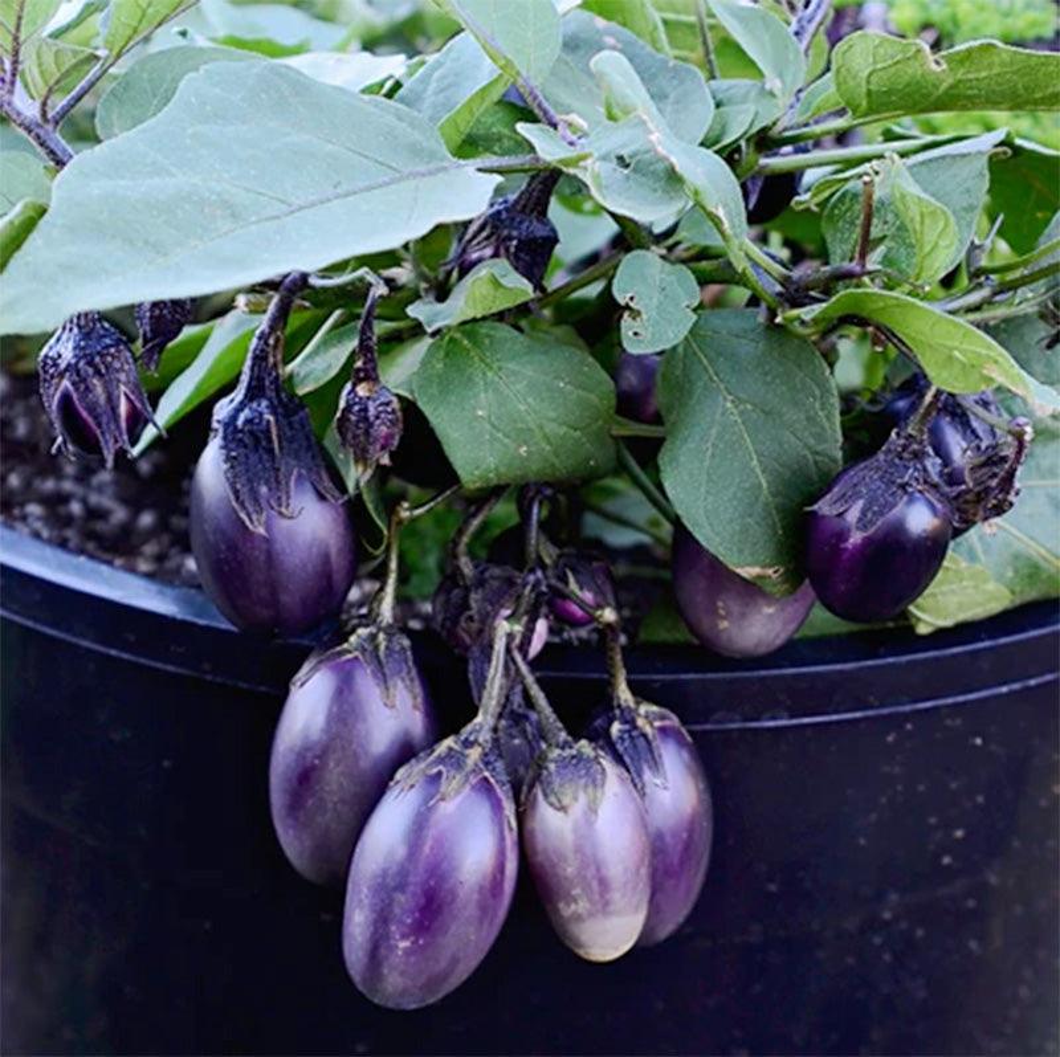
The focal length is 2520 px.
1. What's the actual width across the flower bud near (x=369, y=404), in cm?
1.4
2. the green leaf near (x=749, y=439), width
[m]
0.046
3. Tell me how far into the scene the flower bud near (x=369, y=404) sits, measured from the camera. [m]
0.609
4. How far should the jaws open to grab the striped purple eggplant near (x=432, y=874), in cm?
4.0
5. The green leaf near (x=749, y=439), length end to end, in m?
0.073
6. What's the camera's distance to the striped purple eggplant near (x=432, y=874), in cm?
62.0
